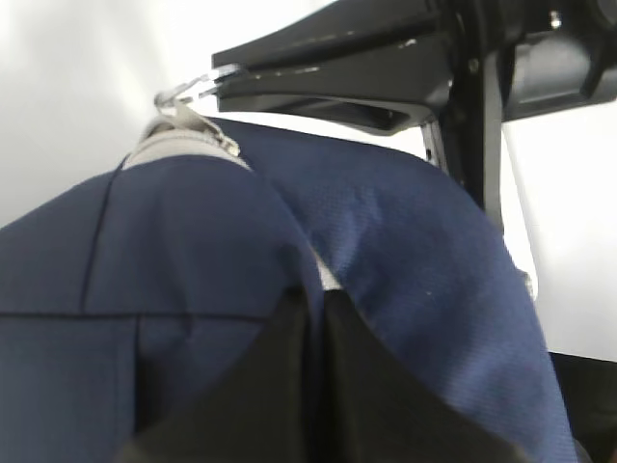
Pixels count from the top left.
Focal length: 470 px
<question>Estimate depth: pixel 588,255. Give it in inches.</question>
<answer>27.9</answer>
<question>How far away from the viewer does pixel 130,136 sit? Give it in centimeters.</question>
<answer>28.6</answer>
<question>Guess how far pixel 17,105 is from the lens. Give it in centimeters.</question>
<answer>24.4</answer>
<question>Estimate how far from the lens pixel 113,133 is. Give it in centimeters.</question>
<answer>27.9</answer>
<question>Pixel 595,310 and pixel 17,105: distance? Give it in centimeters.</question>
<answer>79.8</answer>
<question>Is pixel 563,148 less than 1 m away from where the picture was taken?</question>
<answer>yes</answer>
